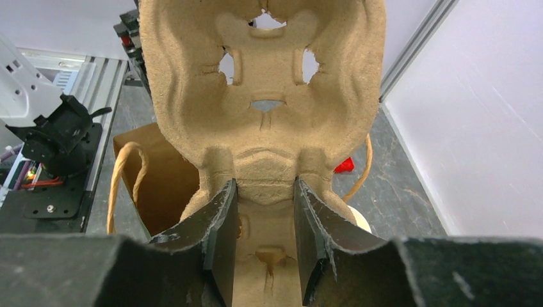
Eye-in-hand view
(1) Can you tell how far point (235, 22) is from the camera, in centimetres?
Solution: The camera is 14.4 centimetres from point (235, 22).
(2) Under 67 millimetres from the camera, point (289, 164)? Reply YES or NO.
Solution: NO
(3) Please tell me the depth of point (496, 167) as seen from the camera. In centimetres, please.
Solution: 54.0 centimetres from the camera.
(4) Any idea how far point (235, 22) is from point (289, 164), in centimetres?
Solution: Somewhere around 8.0 centimetres.
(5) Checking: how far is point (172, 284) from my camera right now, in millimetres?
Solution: About 46 millimetres from the camera.
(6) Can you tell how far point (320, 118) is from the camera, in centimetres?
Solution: 14.8 centimetres from the camera.
